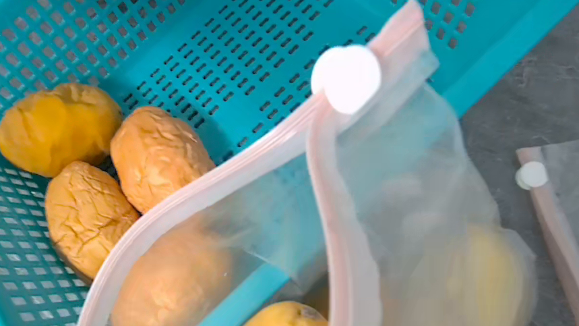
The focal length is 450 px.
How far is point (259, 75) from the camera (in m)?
0.354
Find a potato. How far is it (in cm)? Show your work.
Location: (159, 152)
Opposite edges: (119, 175), (191, 128)
Span in the image = √((191 − 119)² + (175 − 128)²) = 86 px
Real span ≈ 5.7 cm
Depth = focal length × real span / span in the image = 450 × 5.7 / 86 = 29.8 cm
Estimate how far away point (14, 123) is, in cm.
31.3
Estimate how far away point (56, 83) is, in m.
0.352
